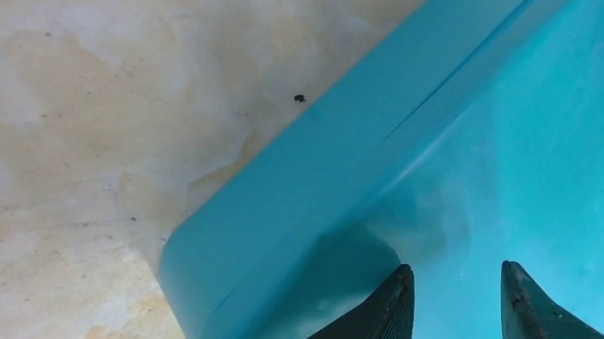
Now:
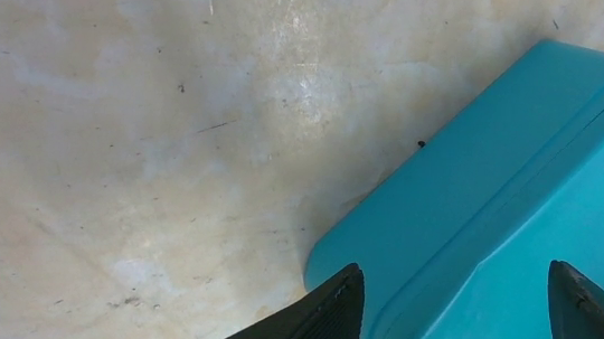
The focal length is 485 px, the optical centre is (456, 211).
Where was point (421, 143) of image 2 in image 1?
[299, 98]
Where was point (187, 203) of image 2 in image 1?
out of view
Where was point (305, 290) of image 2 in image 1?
[160, 301]
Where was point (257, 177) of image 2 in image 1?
[33, 148]
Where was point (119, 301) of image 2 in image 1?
out of view
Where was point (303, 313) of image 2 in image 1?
on the gripper
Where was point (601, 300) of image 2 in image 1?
on the gripper
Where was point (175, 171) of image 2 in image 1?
out of view
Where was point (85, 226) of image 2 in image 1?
out of view
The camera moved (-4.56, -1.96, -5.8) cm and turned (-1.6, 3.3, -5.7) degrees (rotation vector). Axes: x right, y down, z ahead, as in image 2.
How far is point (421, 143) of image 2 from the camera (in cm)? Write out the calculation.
In image 1: (299, 98)
Lens distortion: small
Corrected for the turn = (299, 98) rotated by (1.6, -3.3, 5.7) degrees = (279, 64)
Parallax in x = 279 - 421 = -142 px
Pixels from centre = 279 - 456 = -177 px
Depth = (focal length * move right - pixels from centre * move ahead) / parallax = (485 * (-4.56) - (-177) * (-5.8)) / (-142) = (-2211.6 - 1026.6) / (-142) = -3238.2 / (-142) = 22.8 cm
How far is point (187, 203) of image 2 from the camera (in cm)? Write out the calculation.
In image 1: out of view, so can't triangulate
Depth ~ 16.8 cm
